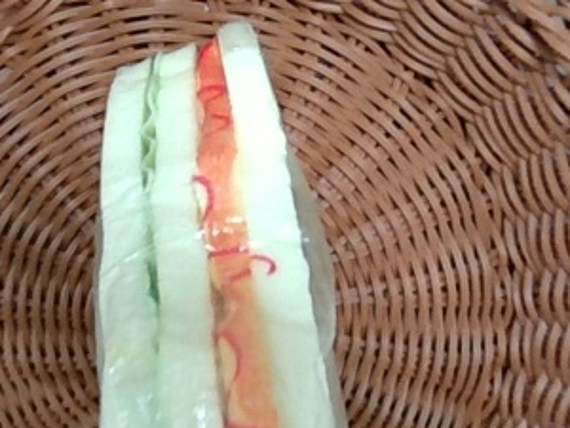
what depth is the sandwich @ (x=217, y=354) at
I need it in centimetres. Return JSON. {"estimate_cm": 15.1}
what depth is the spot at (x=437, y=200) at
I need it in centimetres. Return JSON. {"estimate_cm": 25.0}
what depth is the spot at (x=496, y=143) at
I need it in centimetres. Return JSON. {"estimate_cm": 24.4}
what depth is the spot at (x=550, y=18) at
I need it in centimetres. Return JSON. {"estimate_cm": 20.2}
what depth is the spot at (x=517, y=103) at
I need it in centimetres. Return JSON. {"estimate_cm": 22.8}
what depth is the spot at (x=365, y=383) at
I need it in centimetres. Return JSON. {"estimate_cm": 25.6}
